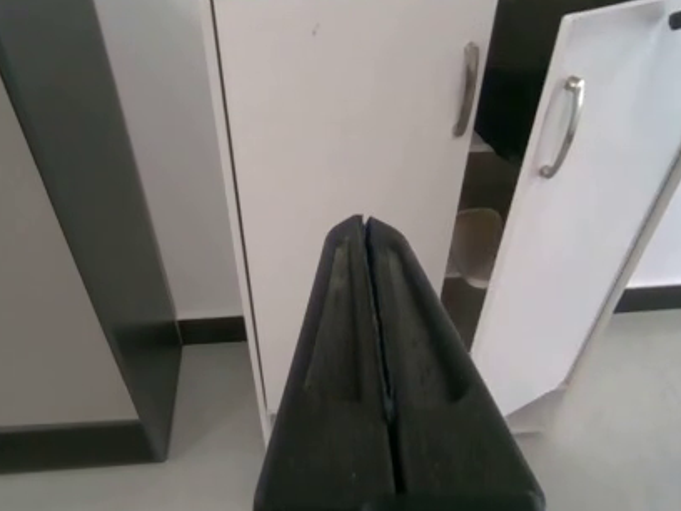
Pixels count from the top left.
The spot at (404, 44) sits 0.383 metres from the camera.
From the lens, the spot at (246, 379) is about 0.802 metres away.
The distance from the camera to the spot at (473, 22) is 0.380 metres.
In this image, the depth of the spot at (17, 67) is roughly 0.366 metres.
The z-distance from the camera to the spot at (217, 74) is 0.381 metres.
